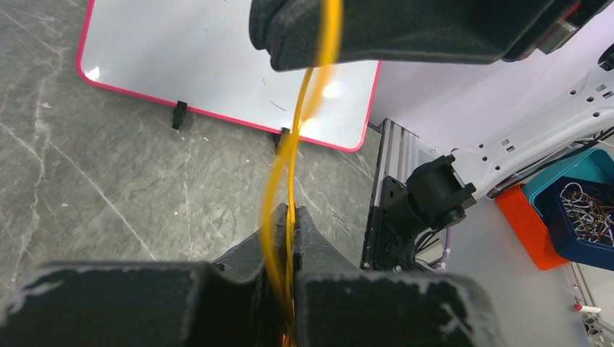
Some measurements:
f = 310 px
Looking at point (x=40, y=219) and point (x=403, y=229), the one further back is point (x=403, y=229).
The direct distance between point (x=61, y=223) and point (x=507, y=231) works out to 786 millimeters.
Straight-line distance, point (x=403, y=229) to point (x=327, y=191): 131 millimeters.
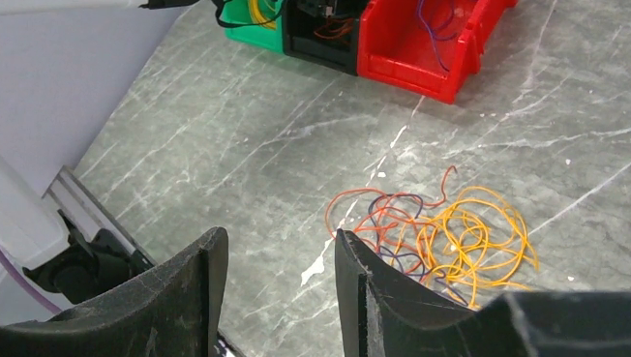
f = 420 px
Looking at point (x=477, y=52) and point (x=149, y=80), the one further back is point (x=149, y=80).
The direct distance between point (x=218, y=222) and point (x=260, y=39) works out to 260 millimeters.
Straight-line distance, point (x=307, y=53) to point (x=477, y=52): 211 millimeters.
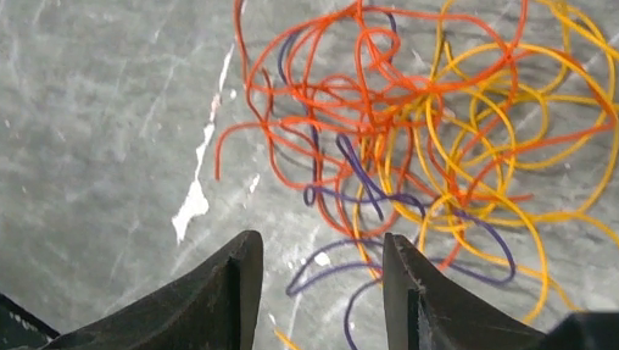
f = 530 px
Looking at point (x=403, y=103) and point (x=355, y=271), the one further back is point (x=355, y=271).
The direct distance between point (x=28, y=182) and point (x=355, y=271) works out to 229 millimeters.
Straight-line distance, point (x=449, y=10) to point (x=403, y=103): 46 millimeters.
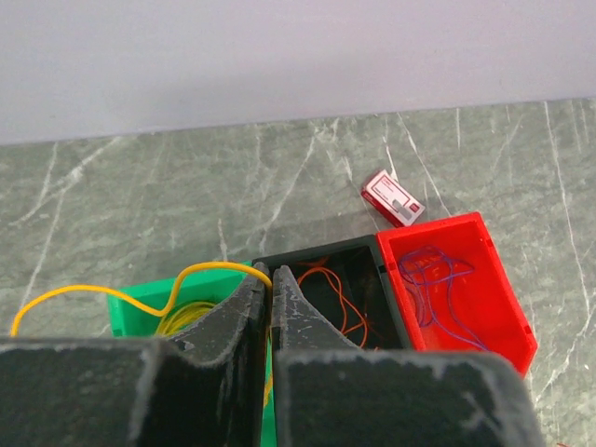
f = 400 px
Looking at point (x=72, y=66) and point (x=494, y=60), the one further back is point (x=494, y=60).
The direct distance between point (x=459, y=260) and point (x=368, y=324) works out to 125 millimeters.
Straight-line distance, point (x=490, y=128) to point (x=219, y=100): 373 millimeters.
